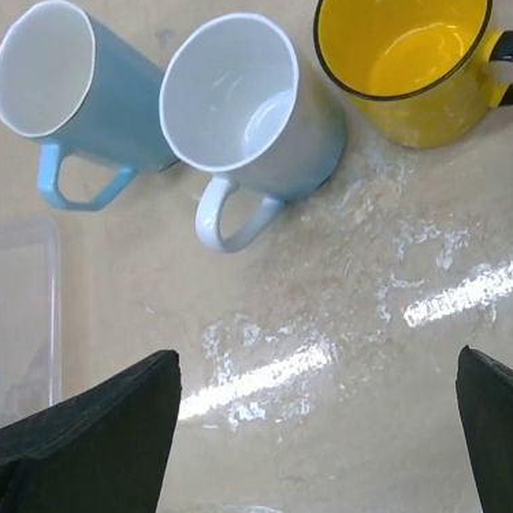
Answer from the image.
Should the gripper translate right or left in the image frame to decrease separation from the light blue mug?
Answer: left
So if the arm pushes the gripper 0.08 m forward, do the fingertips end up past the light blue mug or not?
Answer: no
